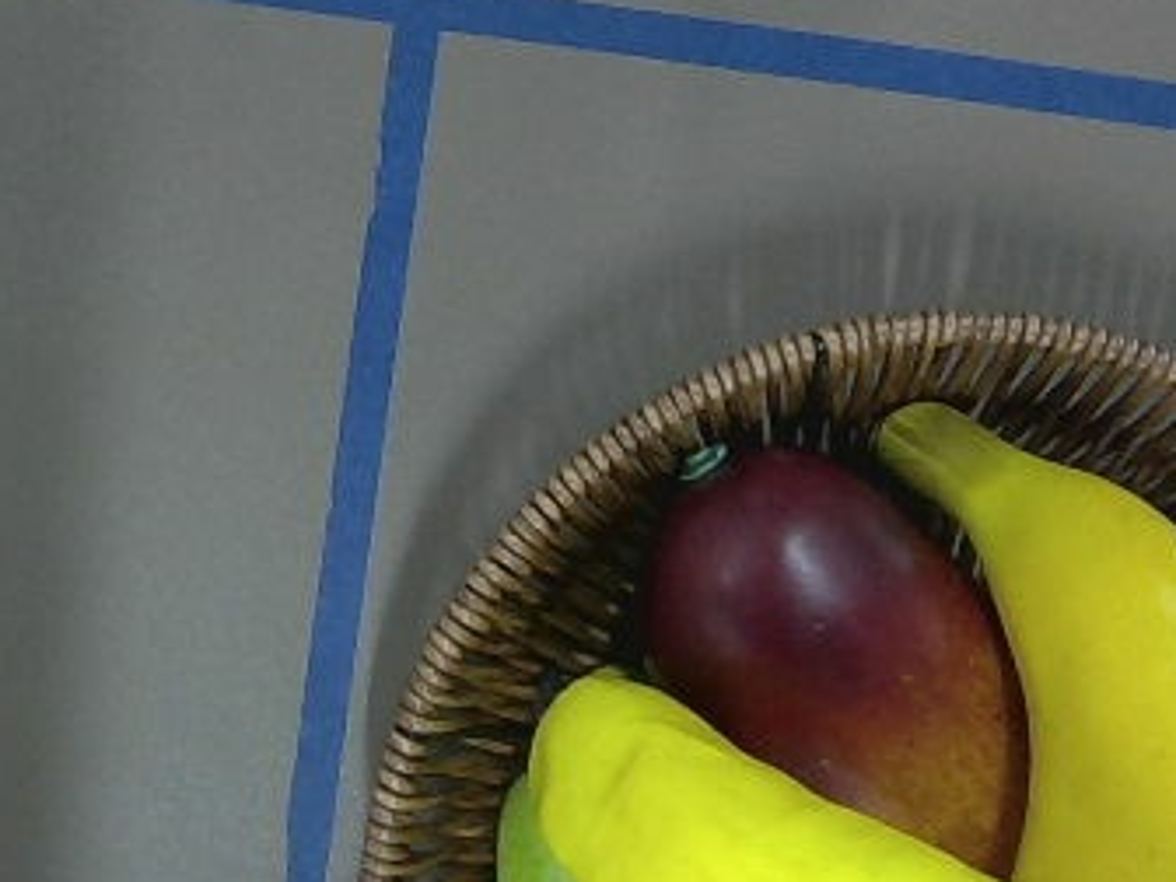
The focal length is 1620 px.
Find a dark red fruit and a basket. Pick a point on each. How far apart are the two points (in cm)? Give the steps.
Dark red fruit: at (824, 635), depth ≈ 29.1 cm
Basket: at (446, 736), depth ≈ 31.8 cm
Difference across the image ≈ 7.1 cm
Depth difference = 31.8 − 29.1 = 2.7 cm
Distance = √(difference across the image² + depth difference²) = √(7.1² + 2.7²) = 7.6 cm
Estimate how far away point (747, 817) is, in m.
0.26
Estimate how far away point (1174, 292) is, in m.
0.35
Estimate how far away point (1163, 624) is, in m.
0.27
